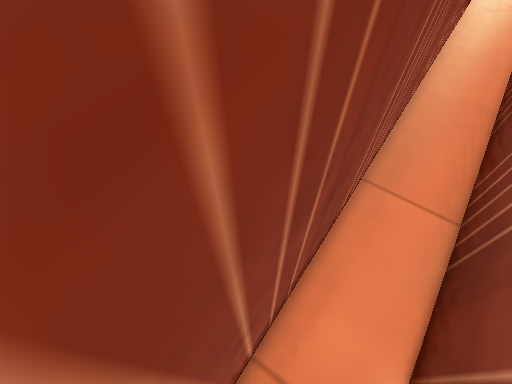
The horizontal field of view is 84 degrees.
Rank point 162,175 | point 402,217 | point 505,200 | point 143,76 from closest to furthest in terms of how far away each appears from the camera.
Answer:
point 143,76
point 162,175
point 505,200
point 402,217

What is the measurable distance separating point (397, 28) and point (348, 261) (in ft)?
1.98

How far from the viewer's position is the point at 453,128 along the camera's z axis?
103.2 cm

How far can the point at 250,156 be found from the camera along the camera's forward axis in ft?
0.40

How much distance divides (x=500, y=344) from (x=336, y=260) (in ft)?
1.22

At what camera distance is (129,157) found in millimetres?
66

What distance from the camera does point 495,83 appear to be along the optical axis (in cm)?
118.3

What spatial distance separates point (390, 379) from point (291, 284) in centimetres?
28.3

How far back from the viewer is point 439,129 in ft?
3.38

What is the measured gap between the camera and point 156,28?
0.06m

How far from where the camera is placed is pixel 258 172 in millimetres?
139

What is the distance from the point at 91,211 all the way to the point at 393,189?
936 mm

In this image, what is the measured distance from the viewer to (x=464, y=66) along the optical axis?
1.25m

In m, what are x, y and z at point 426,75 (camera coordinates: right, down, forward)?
(0.726, -0.496, 1.218)

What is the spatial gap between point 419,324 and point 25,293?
78.9 cm

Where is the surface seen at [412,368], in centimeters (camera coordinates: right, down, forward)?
(33.4, 37.7, 61.1)

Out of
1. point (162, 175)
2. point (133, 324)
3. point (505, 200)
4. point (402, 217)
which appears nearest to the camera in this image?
point (162, 175)

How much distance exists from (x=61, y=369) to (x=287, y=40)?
12.7 centimetres

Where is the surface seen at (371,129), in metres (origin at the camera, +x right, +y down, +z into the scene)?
(0.192, -0.104, 0.476)

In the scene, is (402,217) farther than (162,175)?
Yes

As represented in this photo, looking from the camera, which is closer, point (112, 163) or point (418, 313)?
point (112, 163)

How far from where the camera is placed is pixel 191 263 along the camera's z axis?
12.4 centimetres

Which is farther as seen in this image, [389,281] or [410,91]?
[410,91]
